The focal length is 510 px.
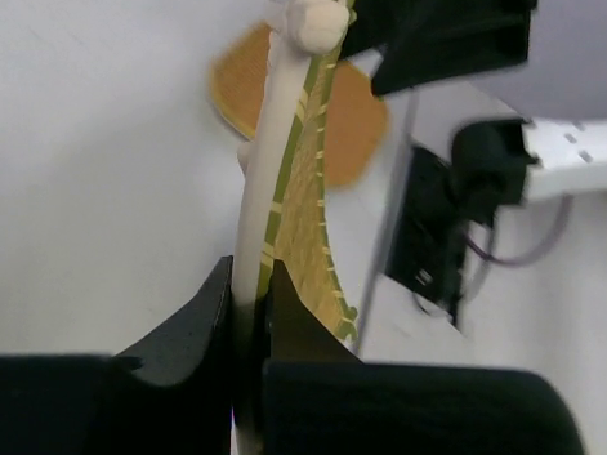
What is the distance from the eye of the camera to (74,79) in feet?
1.53

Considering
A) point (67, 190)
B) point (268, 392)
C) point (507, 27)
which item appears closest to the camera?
point (268, 392)

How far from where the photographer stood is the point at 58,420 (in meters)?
0.03

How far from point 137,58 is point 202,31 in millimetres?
99

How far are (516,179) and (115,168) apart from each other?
36.3cm

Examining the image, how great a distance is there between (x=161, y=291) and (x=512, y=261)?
441mm

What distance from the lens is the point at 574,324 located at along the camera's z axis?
0.65 metres

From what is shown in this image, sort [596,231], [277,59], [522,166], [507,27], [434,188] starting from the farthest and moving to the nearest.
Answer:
[596,231] → [434,188] → [522,166] → [507,27] → [277,59]

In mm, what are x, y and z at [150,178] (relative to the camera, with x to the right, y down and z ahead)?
(-142, -45, 459)

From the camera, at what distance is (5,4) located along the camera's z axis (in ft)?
1.53

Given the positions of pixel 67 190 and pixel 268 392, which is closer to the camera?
pixel 268 392

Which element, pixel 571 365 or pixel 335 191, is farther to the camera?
pixel 571 365

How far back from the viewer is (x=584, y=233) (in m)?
0.75

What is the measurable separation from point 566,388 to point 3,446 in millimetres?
665

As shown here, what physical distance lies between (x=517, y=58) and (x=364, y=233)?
1.006 feet

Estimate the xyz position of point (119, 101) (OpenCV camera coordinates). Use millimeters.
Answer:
(-181, -124, 480)

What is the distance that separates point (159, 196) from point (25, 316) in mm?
152

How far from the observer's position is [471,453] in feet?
0.10

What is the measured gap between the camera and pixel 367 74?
27.09 inches

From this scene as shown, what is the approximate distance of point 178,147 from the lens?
489 millimetres

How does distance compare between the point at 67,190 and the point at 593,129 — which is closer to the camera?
the point at 67,190

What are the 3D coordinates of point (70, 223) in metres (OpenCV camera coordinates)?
(-0.193, -0.003, 0.406)

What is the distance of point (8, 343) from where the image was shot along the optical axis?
1.139ft
